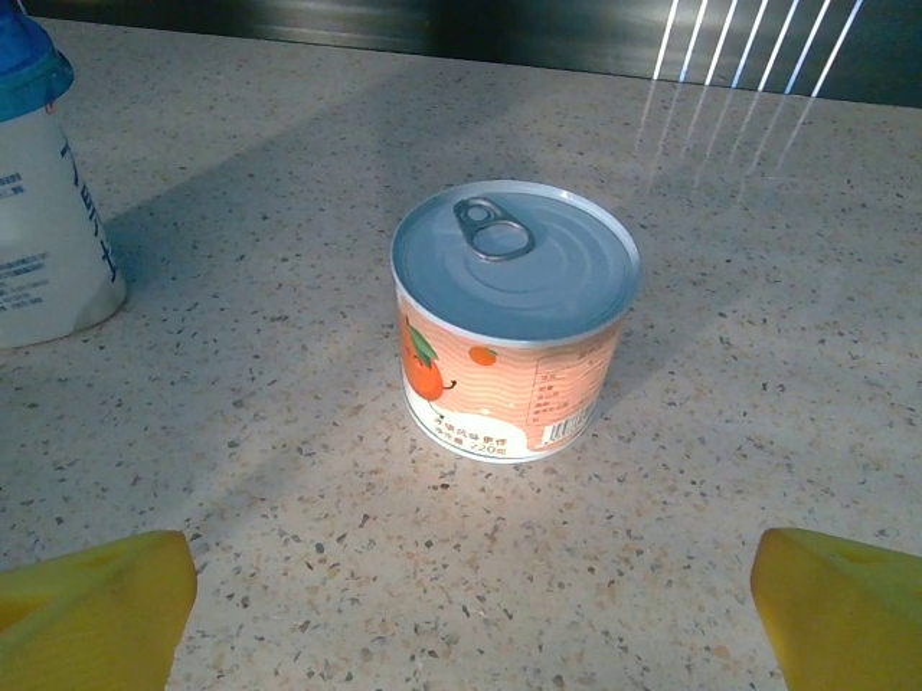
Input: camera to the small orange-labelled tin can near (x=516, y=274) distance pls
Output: 16.3cm
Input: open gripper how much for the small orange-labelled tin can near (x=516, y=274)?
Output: 6.7cm
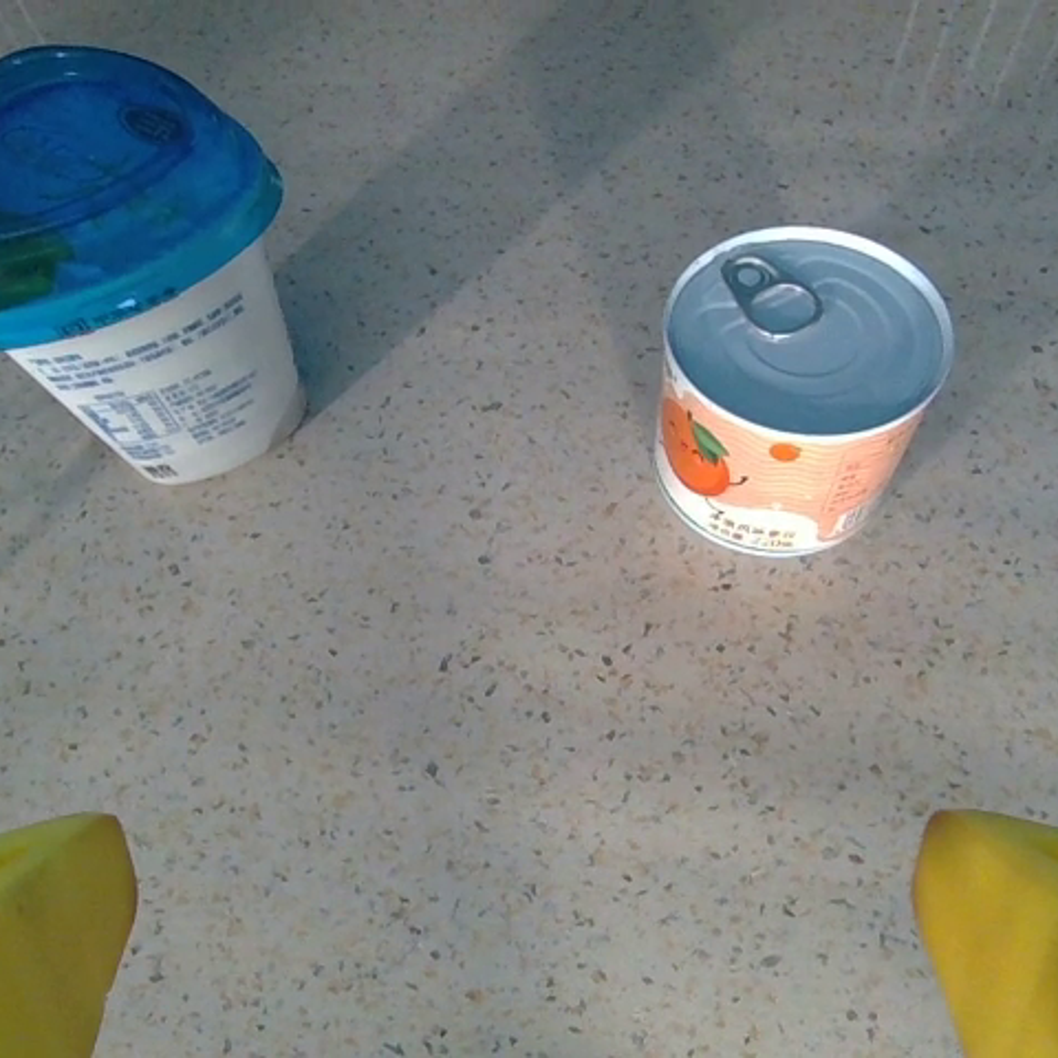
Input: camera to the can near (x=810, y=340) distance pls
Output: 22.7cm
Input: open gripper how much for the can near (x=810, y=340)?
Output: 6.6cm
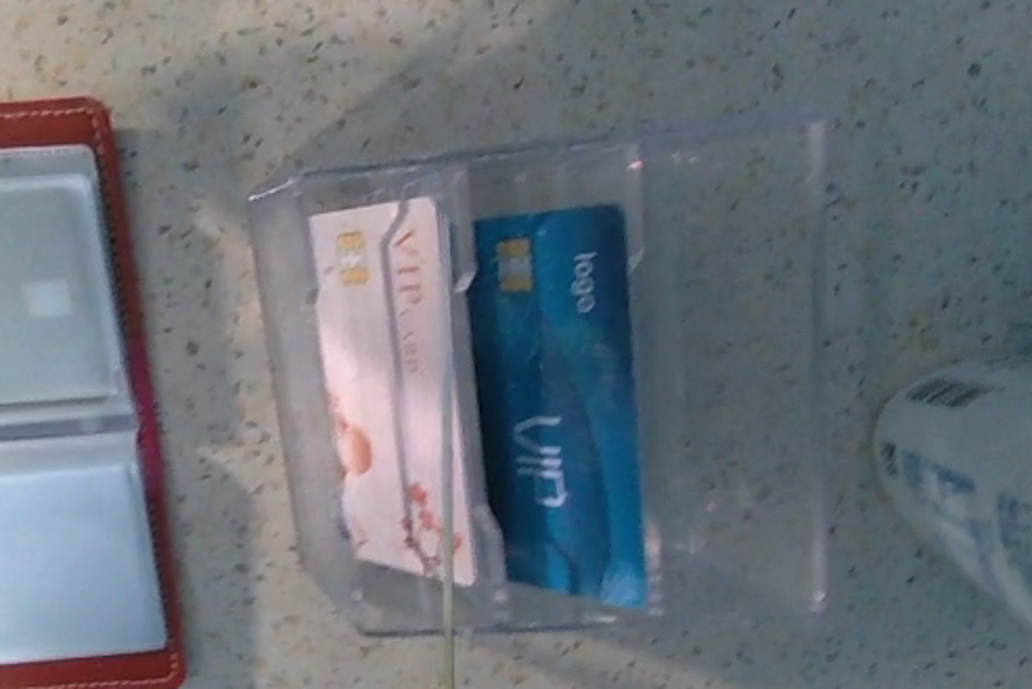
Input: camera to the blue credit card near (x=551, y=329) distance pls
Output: 17.0cm
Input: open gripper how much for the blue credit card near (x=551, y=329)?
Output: 3.4cm
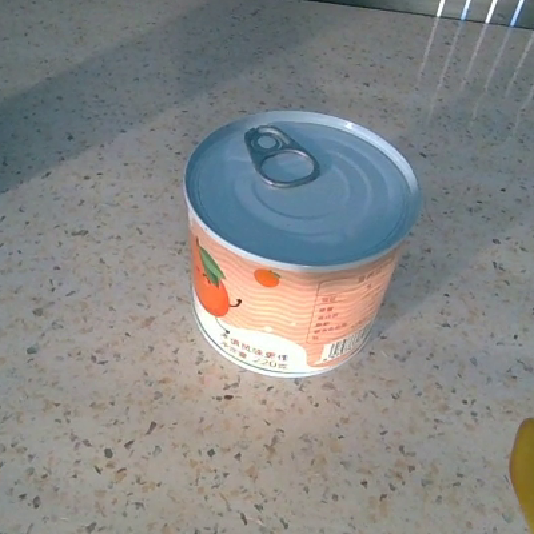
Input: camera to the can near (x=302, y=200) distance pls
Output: 16.2cm
